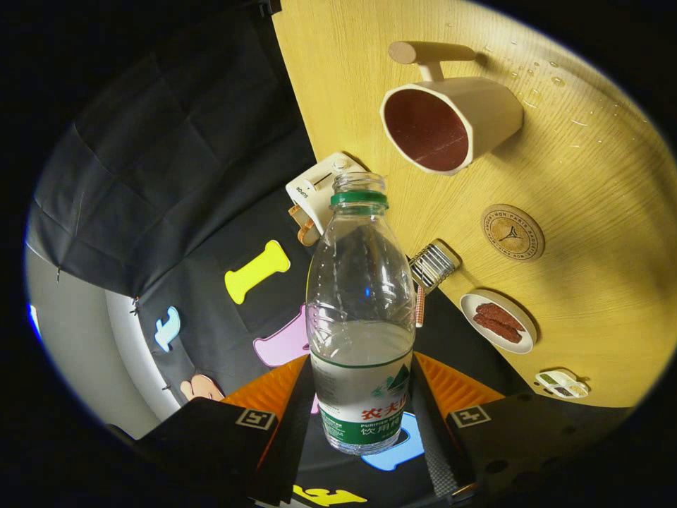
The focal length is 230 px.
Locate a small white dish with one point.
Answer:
(498, 321)

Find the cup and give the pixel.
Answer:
(448,123)

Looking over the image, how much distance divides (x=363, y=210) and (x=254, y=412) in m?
0.12

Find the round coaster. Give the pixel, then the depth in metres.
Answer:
[513, 231], 0.224 metres

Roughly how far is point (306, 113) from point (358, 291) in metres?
0.57

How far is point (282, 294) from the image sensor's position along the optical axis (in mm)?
740

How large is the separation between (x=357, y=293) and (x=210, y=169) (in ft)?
3.04

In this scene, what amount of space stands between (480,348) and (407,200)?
528 mm

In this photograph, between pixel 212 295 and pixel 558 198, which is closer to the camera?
pixel 558 198

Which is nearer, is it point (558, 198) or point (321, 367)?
point (321, 367)

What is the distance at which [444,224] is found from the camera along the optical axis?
35.2 centimetres

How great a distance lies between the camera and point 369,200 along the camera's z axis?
0.360 ft

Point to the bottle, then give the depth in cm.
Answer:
[360, 311], 10.0 cm

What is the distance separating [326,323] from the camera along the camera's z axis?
4.06 inches

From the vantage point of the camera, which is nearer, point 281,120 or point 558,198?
point 558,198

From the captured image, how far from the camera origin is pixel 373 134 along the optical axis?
1.126 ft

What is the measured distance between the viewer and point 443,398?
0.253 feet

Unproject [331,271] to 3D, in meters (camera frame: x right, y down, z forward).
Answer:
(-0.003, 0.009, 0.106)

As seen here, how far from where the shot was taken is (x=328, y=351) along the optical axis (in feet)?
0.33

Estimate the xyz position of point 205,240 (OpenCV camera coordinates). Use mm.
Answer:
(-611, -73, 935)

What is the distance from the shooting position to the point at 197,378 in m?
0.69

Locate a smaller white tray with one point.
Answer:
(562, 384)

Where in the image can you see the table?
[612,212]
